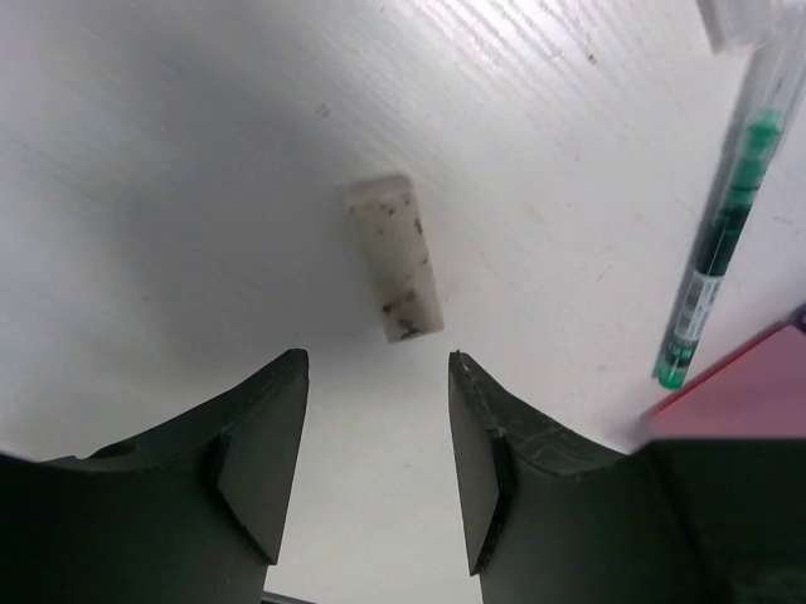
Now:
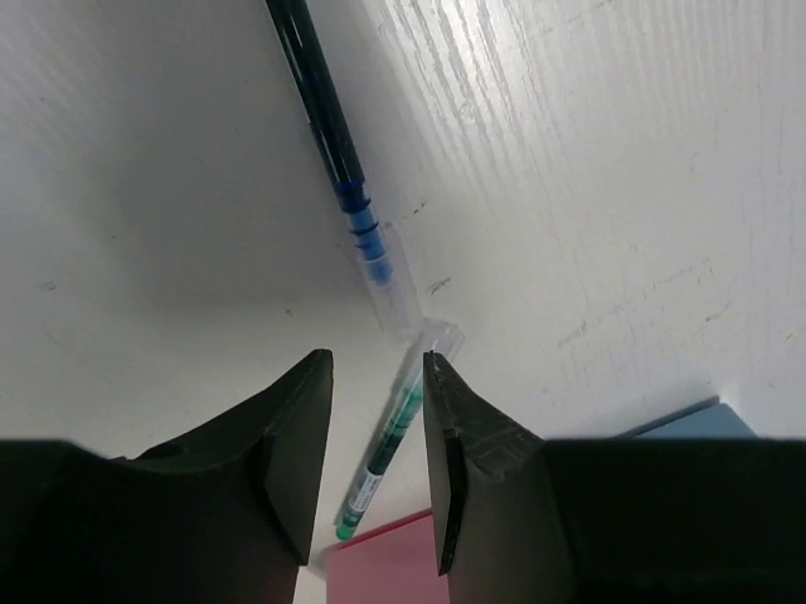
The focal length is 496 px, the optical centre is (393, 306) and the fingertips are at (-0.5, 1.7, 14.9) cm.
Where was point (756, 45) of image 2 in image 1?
out of view
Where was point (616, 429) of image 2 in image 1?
out of view
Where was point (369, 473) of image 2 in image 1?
[706, 278]
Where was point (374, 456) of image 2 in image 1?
[710, 250]
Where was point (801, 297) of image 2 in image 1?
out of view
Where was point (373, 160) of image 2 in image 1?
out of view
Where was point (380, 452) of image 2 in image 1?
[721, 240]
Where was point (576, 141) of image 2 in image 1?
out of view
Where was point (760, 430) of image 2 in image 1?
out of view
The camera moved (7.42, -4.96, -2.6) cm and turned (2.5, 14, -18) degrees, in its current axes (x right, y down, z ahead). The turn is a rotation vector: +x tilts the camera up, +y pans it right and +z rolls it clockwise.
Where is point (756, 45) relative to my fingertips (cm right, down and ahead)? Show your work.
Same point in image 1: out of view, so can't triangulate
Depth ≈ 14.0 cm
Right of the camera ≈ 10.4 cm
Down from the camera ≈ -7.5 cm
From the fingertips = (right, down, depth) − fingertips = (10.4, -7.5, 14.0) − (-0.5, 1.7, 14.9) = (10.9, -9.2, -0.9) cm
Between the fingers? no
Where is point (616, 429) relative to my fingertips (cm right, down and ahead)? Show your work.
Same point in image 1: out of view, so can't triangulate
Depth ≈ 24.2 cm
Right of the camera ≈ 11.0 cm
Down from the camera ≈ 6.1 cm
From the fingertips = (right, down, depth) − fingertips = (11.0, 6.1, 24.2) − (-0.5, 1.7, 14.9) = (11.5, 4.4, 9.3) cm
Between the fingers? no
